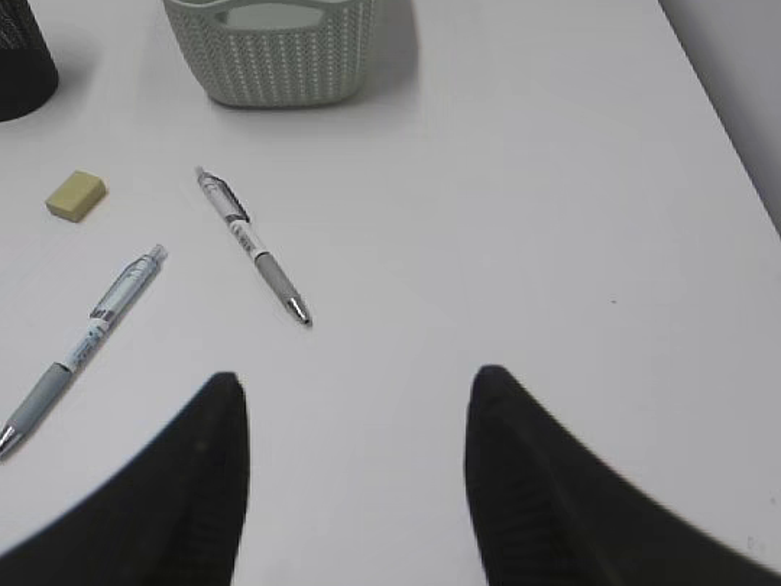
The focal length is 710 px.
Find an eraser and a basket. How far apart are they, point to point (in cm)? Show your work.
Eraser: at (75, 197), depth ≈ 45.0 cm
Basket: at (271, 29), depth ≈ 45.1 cm
Difference in the image plane ≈ 16.3 cm
Depth difference = 45.1 - 45.0 = 0.1 cm
Total distance = sqrt(difference in the image plane^2 + depth difference^2) = sqrt(16.3^2 + 0.1^2) = 16.3 cm
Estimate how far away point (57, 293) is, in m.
0.42
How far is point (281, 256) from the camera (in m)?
0.43
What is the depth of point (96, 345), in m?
0.39
